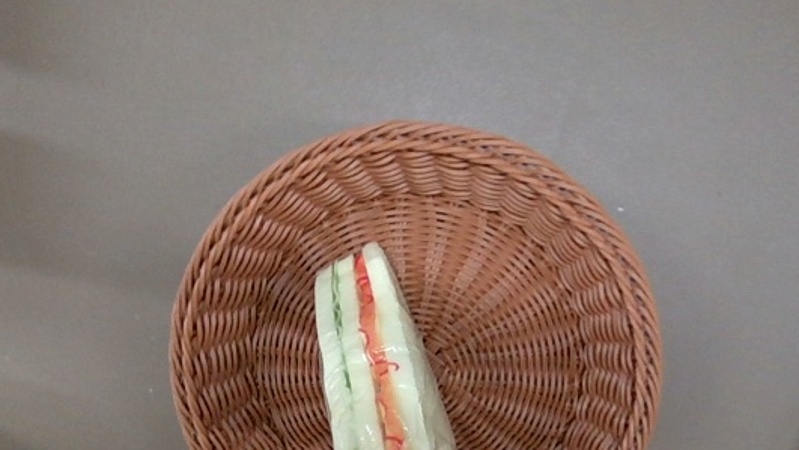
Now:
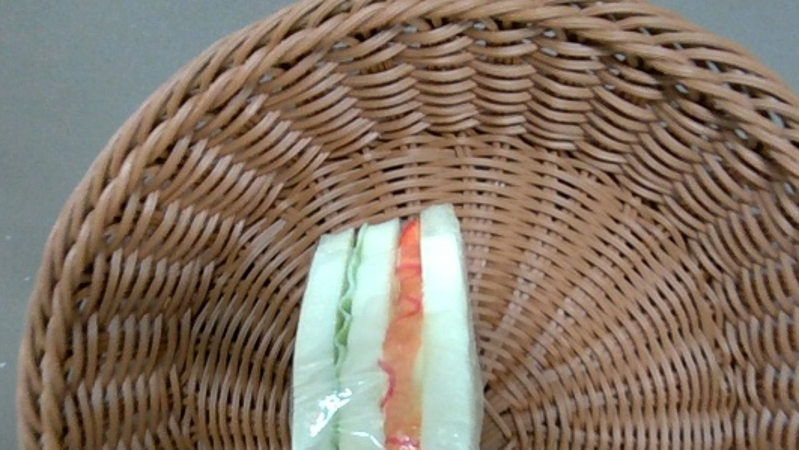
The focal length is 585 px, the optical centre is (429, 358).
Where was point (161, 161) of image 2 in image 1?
[241, 230]
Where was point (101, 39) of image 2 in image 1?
[191, 158]
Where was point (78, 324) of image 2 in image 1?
[208, 321]
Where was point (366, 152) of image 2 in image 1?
[347, 204]
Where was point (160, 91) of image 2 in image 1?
[236, 197]
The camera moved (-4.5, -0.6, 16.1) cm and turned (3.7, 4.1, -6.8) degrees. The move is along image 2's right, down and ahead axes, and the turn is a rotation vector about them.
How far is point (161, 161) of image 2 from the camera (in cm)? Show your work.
Match in image 1: (241, 230)
Lens distortion: small
Without the rotation = (241, 230) rotated by (-3.7, -4.1, 6.8) degrees = (211, 242)
Parallax in y = 242 - 161 = 81 px
Pixels from centre = 242 - 358 = -116 px
Depth = (focal length × move down - pixels from centre × move ahead) / parallax = (585 × (-0.6) - (-116) × 16.1) / 81 = (-351 - (-1867.6)) / 81 = 1516.6 / 81 = 18.7 cm
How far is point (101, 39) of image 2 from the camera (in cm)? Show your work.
Match in image 1: (191, 158)
Lens distortion: small
Without the rotation = (191, 158) rotated by (-3.7, -4.1, 6.8) degrees = (170, 165)
Parallax in y = 165 - 39 = 126 px
Pixels from centre = 165 - 358 = -193 px
Depth = (focal length × move down - pixels from centre × move ahead) / parallax = (585 × (-0.6) - (-193) × 16.1) / 126 = (-351 - (-3107.3)) / 126 = 2756.3 / 126 = 21.9 cm
